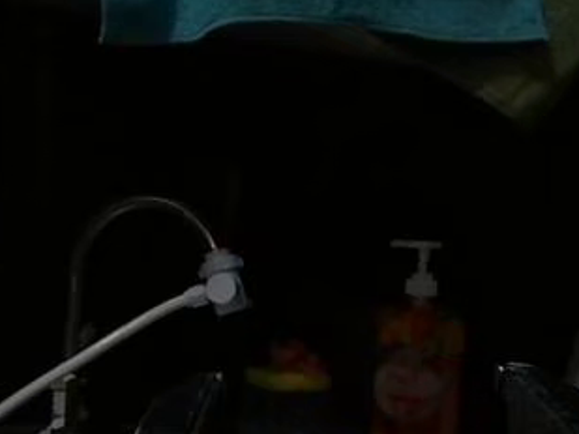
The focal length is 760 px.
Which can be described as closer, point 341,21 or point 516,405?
point 516,405

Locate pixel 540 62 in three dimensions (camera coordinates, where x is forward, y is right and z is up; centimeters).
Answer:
(63.6, 20.8, 12.7)

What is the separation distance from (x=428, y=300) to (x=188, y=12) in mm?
402

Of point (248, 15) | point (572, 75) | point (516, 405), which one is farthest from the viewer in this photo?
point (572, 75)

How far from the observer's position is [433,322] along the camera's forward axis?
2.570 ft

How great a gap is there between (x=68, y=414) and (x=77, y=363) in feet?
0.30

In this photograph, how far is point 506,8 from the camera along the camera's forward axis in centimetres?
62.1

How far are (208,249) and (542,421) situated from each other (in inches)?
26.31

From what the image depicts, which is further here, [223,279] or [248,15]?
[223,279]

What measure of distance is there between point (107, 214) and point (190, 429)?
2.257 ft

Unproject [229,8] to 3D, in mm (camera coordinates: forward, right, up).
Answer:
(550, -41, 146)

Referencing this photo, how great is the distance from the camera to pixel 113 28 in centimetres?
54.2

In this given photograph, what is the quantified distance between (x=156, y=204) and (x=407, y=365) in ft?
0.99

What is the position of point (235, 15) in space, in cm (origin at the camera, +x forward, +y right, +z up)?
(54.8, -3.7, 14.1)

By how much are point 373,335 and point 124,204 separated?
0.980 feet

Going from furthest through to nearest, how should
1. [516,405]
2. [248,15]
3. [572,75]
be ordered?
[572,75]
[248,15]
[516,405]

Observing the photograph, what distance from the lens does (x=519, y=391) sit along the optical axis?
0.10 m

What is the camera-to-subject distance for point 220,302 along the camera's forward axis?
2.271 feet

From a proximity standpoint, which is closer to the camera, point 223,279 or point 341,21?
point 341,21

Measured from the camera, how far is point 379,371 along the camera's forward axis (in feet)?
2.64

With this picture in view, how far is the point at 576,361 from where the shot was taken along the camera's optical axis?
0.82m

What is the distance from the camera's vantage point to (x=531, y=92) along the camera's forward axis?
2.082 feet

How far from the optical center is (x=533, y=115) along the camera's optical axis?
0.64 meters
